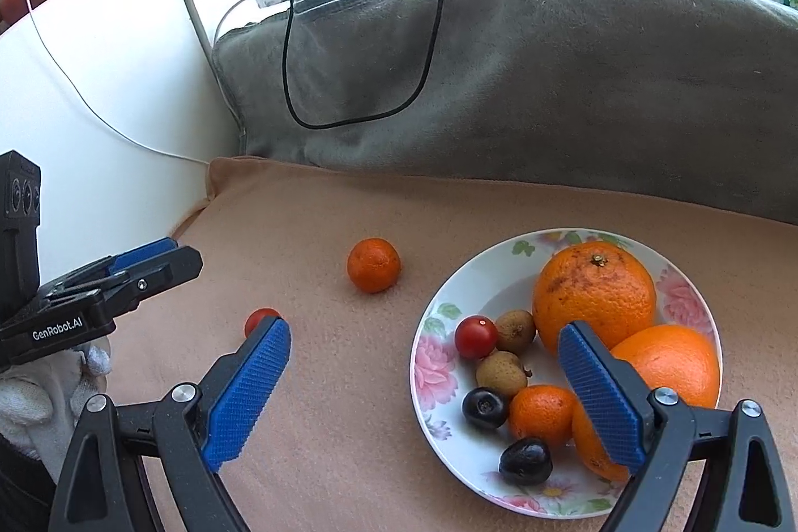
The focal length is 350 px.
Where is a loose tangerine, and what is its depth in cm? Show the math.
Pixel: (373, 265)
Edges: (361, 240), (386, 290)
Apparent size = √((386 − 361)² + (290 − 240)²) = 56 px
True size ≈ 4.1 cm
Distance = focal length × true size ÷ apparent size = 350 × 4.1 ÷ 56 = 25.6 cm
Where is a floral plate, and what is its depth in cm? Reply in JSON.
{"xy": [533, 258], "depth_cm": 22.4}
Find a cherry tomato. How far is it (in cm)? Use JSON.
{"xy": [475, 336], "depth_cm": 17.9}
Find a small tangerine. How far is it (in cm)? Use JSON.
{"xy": [540, 414], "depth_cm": 13.7}
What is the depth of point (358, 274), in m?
0.25
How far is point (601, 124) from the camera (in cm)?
21.8
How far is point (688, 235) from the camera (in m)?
0.21
